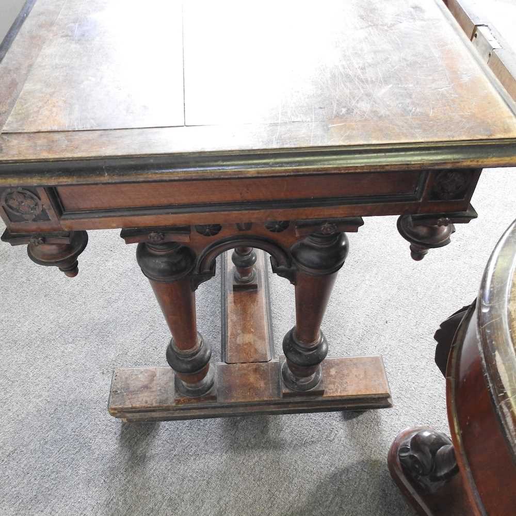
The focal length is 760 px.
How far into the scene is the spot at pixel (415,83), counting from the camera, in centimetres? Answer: 129 centimetres
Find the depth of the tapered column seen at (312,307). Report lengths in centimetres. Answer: 159 centimetres
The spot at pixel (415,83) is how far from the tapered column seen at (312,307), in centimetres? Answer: 52 centimetres
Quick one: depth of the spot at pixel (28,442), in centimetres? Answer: 182 centimetres
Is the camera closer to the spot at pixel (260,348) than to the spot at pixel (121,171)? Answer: no
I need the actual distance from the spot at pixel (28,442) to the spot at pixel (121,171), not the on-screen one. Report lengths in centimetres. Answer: 93 centimetres
